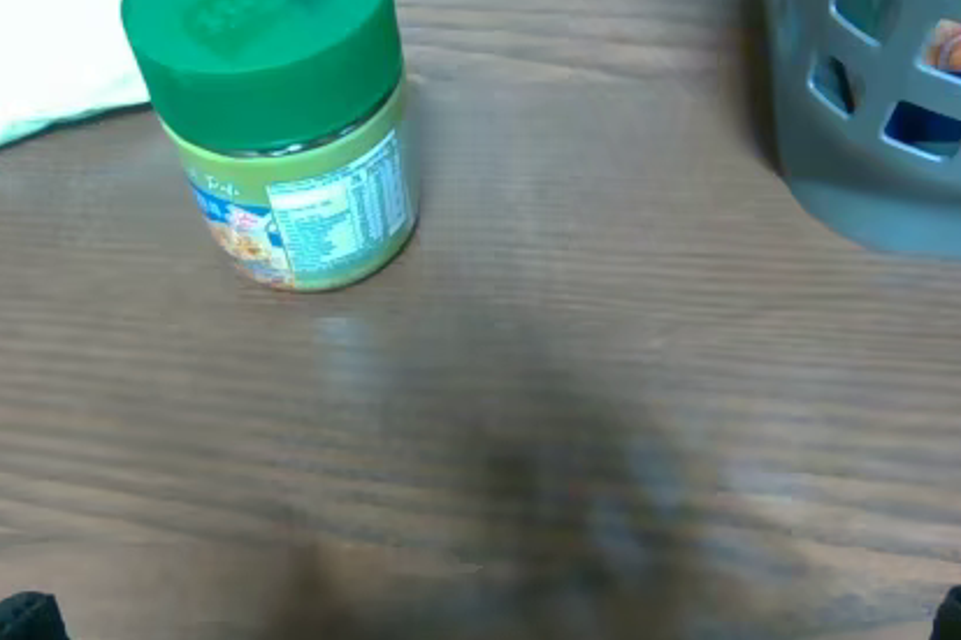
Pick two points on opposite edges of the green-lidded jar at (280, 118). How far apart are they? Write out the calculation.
Actual size ≈ 6.2 cm
Opposite edges: (165, 129), (406, 106)
Size in the image = √((406 - 165)² + (129 - 106)²) = 242 px
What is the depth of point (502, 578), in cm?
18.7
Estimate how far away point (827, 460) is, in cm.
19.7
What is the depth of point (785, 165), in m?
0.24
